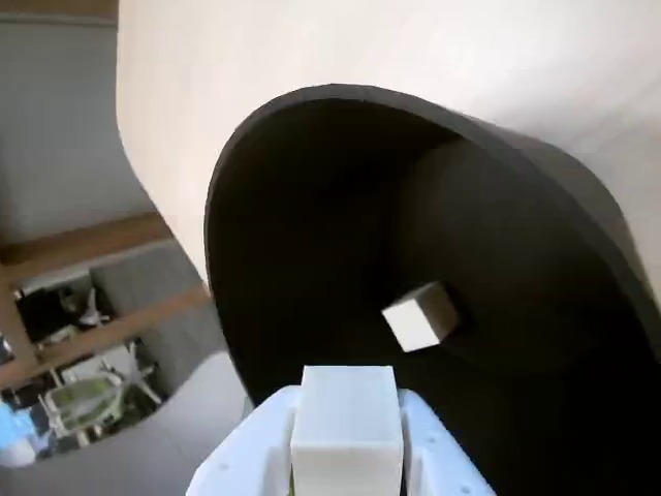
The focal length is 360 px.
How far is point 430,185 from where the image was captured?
0.563 feet

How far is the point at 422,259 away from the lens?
186 mm

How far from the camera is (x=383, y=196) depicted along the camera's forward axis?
7.09 inches

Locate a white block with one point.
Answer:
[345, 417]

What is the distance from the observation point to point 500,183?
0.496ft

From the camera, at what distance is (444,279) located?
0.593ft
